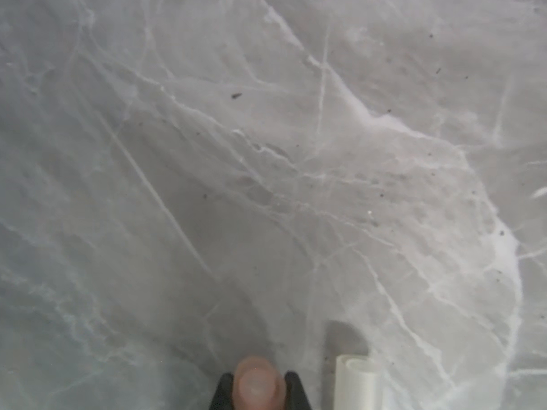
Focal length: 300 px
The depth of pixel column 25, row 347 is 0.096m.
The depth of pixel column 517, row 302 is 0.113m.
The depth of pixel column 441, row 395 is 0.108m.
